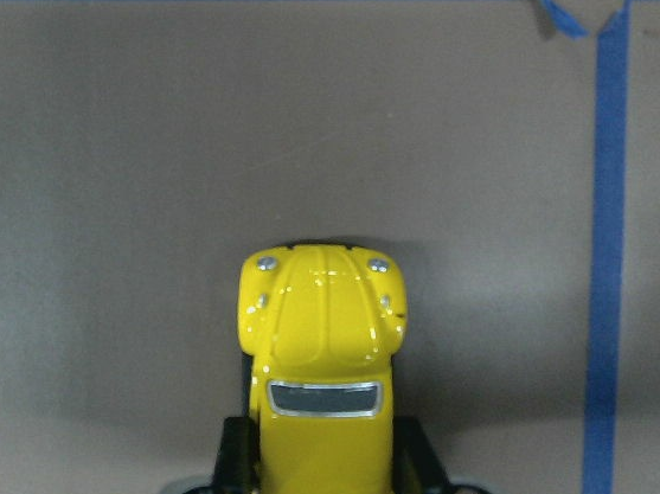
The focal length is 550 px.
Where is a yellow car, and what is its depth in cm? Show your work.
Location: (321, 306)
Endpoints: (250, 387), (391, 387)
Apparent size = 391 − 250 = 141 px
Physical size ≈ 3.7 cm
Distance = focal length × physical size / apparent size = 550 × 3.7 / 141 = 14.4 cm
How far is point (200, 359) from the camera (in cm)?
17.5
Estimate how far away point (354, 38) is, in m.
0.169
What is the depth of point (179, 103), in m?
0.170
